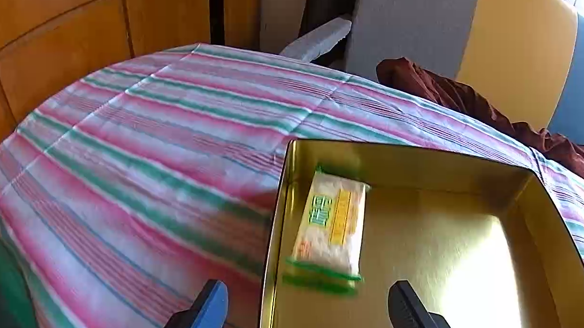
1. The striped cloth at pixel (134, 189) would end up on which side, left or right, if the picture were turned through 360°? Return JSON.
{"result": "left"}
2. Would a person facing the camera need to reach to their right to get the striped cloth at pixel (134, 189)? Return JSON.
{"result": "yes"}
